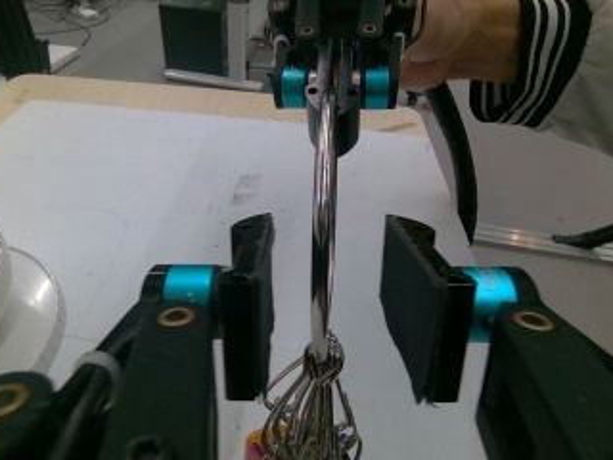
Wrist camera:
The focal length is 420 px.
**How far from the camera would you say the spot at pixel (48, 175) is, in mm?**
400 millimeters

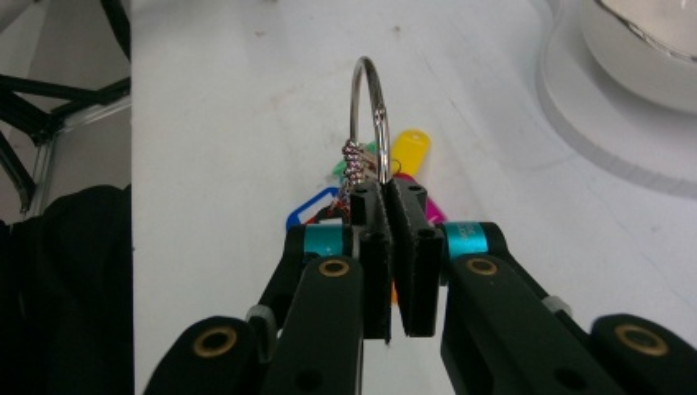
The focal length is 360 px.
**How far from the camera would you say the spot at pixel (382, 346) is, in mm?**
191 millimeters

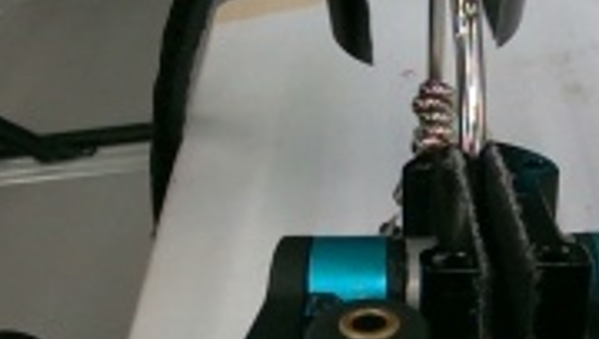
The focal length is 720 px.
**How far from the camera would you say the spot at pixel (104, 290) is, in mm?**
1399 millimeters

